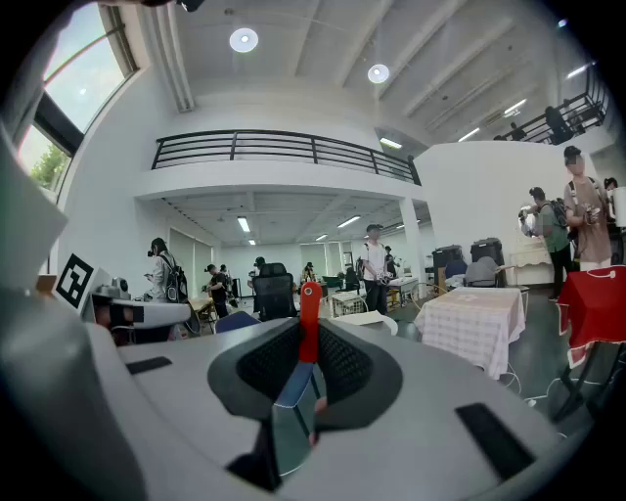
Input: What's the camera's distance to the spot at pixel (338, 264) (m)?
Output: 6.37
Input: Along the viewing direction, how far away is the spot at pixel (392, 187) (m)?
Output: 2.95
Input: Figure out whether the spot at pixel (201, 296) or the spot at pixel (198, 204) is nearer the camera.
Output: spot at pixel (198, 204)
